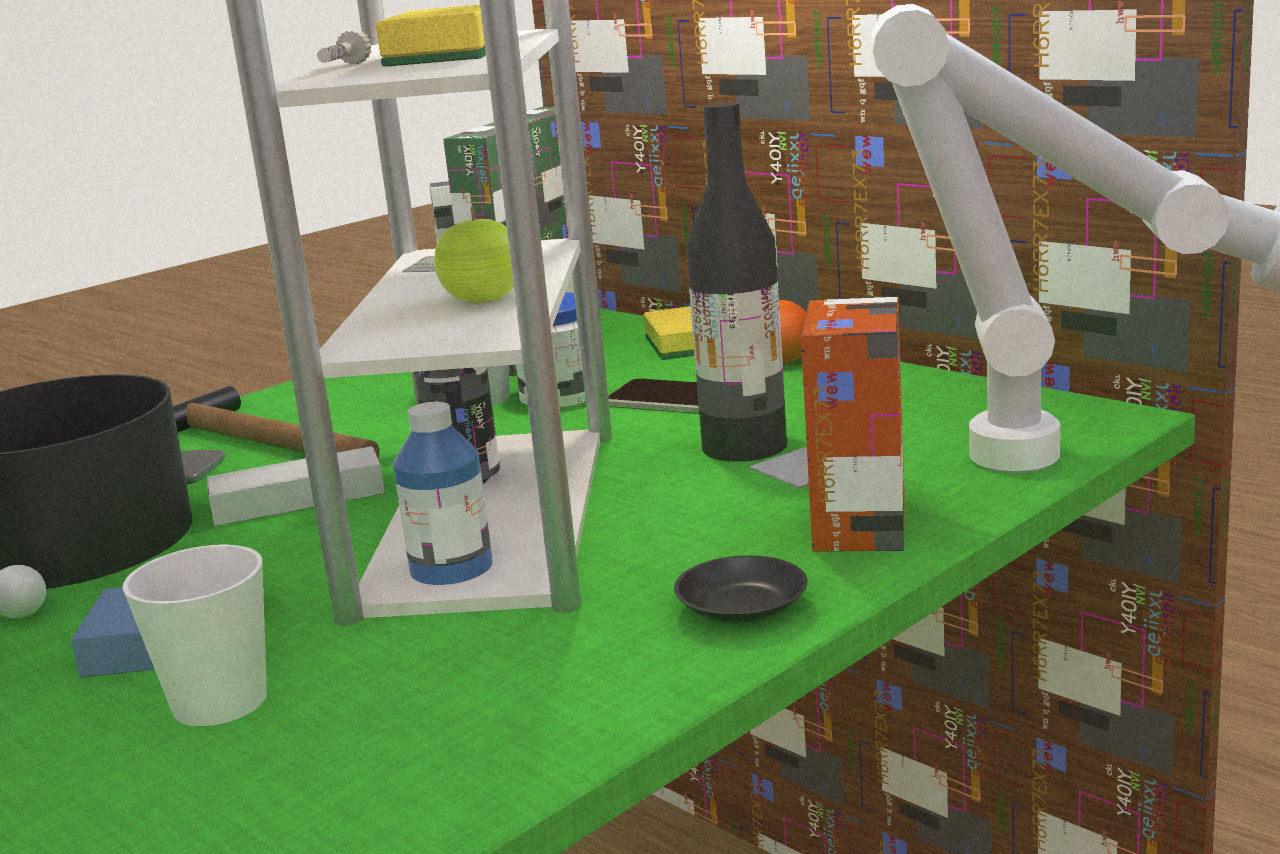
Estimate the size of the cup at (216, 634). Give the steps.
Real size ≈ 11.6 cm
Edges: (182, 550), (248, 713)
Apparent size = √((248 - 182)² + (713 - 550)²) = 176 px
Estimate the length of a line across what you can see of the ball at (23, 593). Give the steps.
Real size ≈ 3.8 cm
Edges: (23, 565), (23, 617)
Apparent size = 617 - 565 = 52 px
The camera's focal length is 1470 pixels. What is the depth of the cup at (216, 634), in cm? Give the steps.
Distance from the camera = focal length · real size / apparent size = 1470 · 11.6 / 176 = 96.9 cm
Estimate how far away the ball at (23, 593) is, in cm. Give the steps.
Distance from the camera = focal length · real size / apparent size = 1470 · 3.8 / 52 = 107.4 cm
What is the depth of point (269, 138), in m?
0.930
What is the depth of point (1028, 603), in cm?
152.7
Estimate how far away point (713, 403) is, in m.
1.270
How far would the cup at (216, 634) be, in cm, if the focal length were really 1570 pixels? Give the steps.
Distance from the camera = focal length · real size / apparent size = 1570 · 11.6 / 176 = 103.5 cm
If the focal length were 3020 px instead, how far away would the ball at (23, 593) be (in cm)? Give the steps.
Distance from the camera = focal length · real size / apparent size = 3020 · 3.8 / 52 = 220.7 cm
